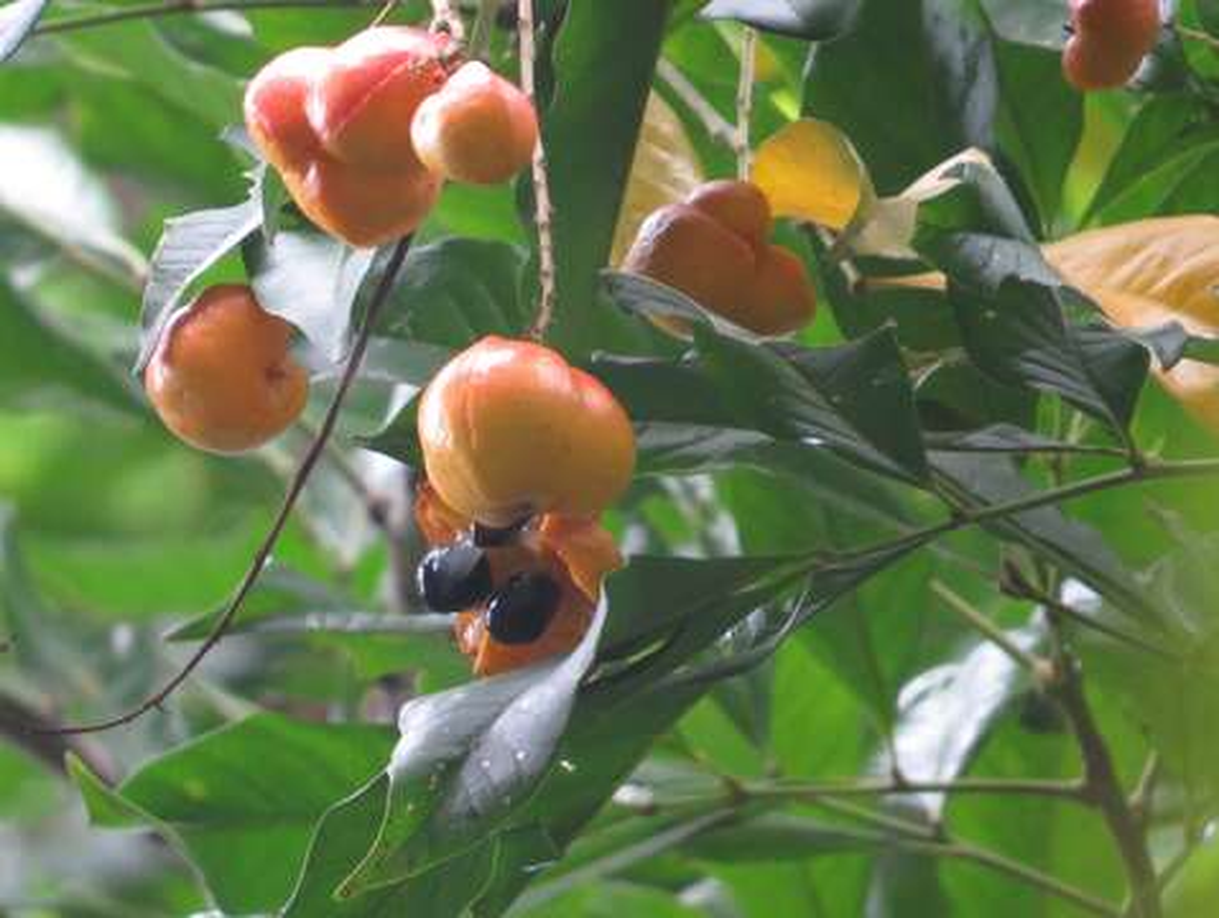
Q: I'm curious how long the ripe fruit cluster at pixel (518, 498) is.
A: around 4.4 cm
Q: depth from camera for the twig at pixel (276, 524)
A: around 52.8 cm
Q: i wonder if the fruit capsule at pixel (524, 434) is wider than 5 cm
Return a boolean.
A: false
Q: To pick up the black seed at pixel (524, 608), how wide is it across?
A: around 0.9 cm
